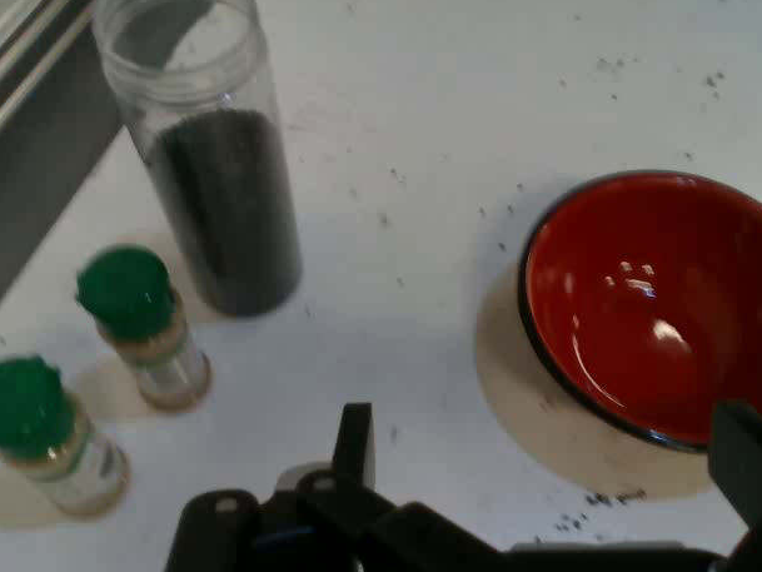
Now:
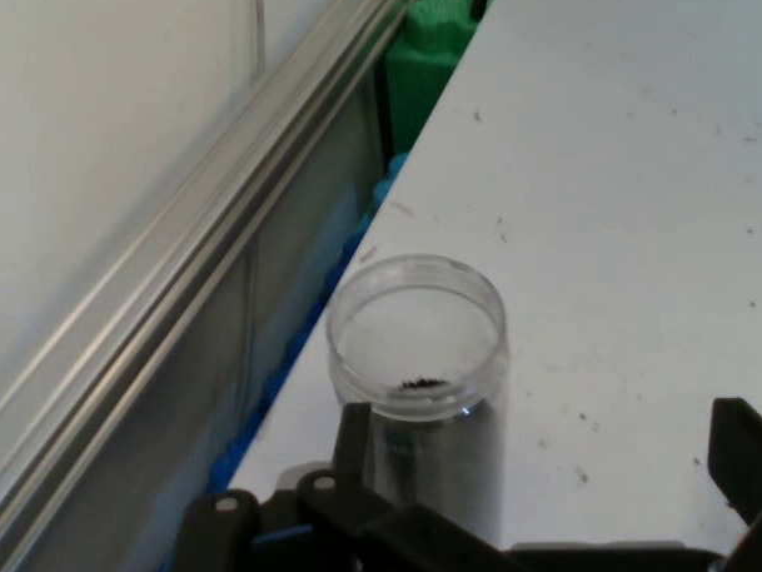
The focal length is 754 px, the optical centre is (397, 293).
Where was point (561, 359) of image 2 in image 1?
[384, 123]
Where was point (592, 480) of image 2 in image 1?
[392, 223]
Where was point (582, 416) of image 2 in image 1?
[391, 170]
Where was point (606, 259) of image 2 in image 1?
[442, 36]
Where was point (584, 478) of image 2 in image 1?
[384, 221]
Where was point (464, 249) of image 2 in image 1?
[311, 18]
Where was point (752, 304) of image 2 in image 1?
[562, 83]
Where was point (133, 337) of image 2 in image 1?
out of view
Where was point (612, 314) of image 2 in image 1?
[438, 86]
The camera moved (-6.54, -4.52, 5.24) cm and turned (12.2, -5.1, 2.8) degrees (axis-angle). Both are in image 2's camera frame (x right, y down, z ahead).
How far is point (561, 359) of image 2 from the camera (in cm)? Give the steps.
Same point in image 1: (384, 123)
Lens distortion: small
Corrected for the turn = (384, 123) rotated by (-12.2, 5.1, -2.8) degrees = (447, 285)
Shift in x = 447 - 561 = -114 px
Pixels from centre = 447 - 397 = 50 px
Depth = (focal length × move right - pixels from centre × move ahead) / shift = (754 × (-6.54) - 50 × 5.24) / (-114) = (-4931.16 - 262) / (-114) = -5193.16 / (-114) = 45.6 cm
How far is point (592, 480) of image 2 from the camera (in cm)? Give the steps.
Same point in image 1: (392, 223)
Lens distortion: small
Corrected for the turn = (392, 223) rotated by (-12.2, 5.1, -2.8) degrees = (460, 383)
Shift in x = 460 - 592 = -132 px
Pixels from centre = 460 - 397 = 63 px
Depth = (focal length × move right - pixels from centre × move ahead) / shift = (754 × (-6.54) - 63 × 5.24) / (-132) = (-4931.16 - 330.12) / (-132) = -5261.28 / (-132) = 39.9 cm
